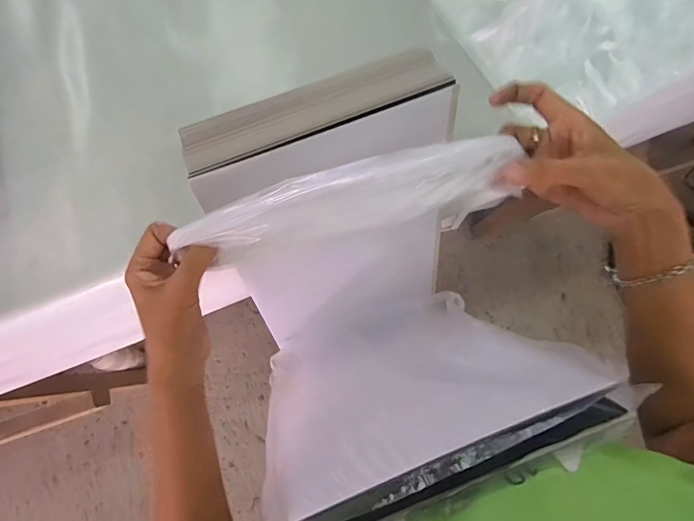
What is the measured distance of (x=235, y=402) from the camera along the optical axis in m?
1.15

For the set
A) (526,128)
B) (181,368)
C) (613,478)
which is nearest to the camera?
(613,478)

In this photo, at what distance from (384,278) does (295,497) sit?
297 mm

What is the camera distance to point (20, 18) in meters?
0.57

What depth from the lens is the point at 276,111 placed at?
1.332 ft

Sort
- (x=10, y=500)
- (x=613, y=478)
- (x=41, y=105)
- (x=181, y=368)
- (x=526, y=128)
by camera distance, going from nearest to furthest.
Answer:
(x=613, y=478)
(x=181, y=368)
(x=526, y=128)
(x=41, y=105)
(x=10, y=500)

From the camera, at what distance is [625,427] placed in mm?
298

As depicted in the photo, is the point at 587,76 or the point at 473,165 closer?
the point at 473,165

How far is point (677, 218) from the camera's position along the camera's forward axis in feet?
1.07

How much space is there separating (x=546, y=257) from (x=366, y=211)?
45.15 inches

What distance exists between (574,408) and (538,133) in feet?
0.70

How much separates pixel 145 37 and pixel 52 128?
189 mm

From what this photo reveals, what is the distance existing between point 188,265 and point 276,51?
445mm

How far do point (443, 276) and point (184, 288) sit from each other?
1061mm

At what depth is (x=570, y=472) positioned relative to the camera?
27.2 cm

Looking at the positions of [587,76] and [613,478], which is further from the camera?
[587,76]

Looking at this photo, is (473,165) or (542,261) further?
(542,261)

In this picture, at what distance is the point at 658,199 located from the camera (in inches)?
12.87

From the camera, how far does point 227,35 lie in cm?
62.6

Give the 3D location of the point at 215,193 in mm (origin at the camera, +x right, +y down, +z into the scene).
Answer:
(-118, -59, 366)

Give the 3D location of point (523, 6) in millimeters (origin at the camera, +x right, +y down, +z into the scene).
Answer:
(233, -337, 579)

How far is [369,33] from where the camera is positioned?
23.98 inches

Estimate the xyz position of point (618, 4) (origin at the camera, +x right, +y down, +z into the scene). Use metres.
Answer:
(0.358, -0.338, 0.585)
